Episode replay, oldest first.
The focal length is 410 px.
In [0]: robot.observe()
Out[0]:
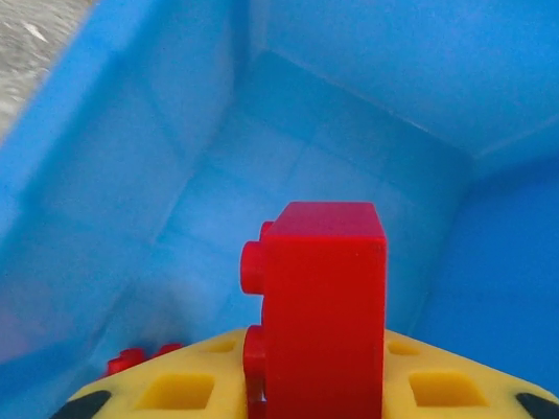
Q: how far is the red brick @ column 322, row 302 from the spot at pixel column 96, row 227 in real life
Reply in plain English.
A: It comes to 81 mm.
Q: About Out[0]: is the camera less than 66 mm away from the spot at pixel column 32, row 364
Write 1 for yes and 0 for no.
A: 0
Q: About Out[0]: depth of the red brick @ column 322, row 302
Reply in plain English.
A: It's roughly 64 mm from the lens.
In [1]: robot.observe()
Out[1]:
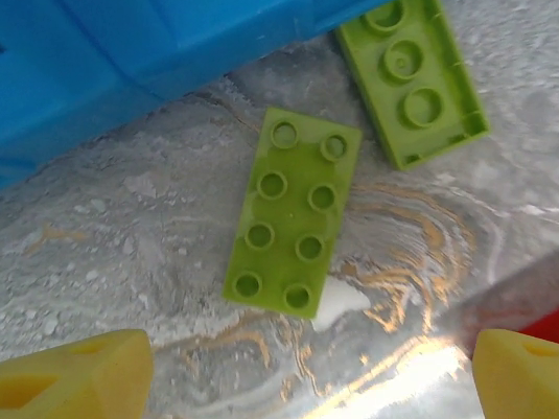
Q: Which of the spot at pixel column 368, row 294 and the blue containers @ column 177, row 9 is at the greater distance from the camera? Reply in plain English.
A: Probably the spot at pixel column 368, row 294.
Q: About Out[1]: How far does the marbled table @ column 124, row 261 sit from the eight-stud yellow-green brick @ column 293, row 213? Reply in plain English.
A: Close to 60 mm.
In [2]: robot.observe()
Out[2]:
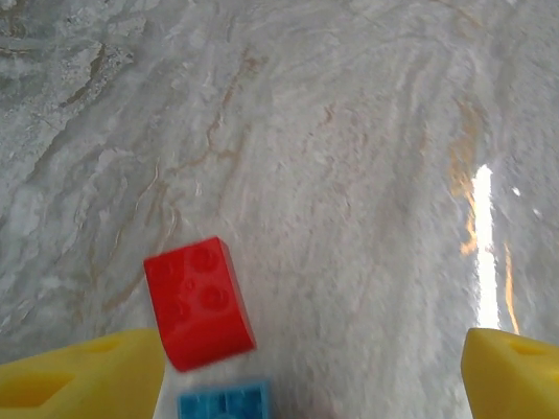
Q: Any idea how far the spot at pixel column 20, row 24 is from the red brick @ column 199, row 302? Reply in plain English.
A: Roughly 185 mm.
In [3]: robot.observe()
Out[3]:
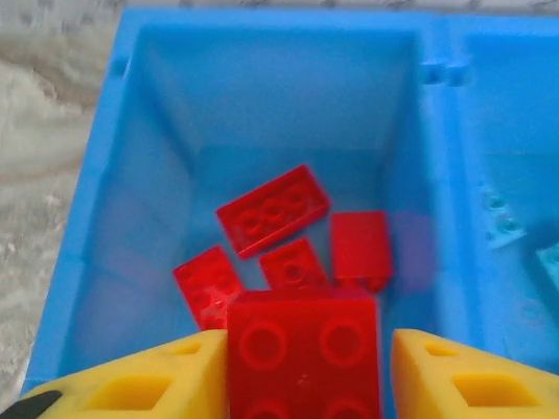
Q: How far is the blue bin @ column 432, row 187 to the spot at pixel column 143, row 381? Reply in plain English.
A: Around 125 mm.
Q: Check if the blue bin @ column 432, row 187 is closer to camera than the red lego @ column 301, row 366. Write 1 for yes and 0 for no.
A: 0
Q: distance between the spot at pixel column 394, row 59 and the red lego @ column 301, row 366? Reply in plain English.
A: Looks like 168 mm.
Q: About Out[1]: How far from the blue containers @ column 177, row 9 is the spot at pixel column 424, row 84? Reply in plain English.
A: Somewhere around 82 mm.
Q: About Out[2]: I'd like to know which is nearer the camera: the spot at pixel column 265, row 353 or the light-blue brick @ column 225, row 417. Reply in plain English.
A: Going with the light-blue brick @ column 225, row 417.
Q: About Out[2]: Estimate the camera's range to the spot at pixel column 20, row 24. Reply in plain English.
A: About 226 mm from the camera.
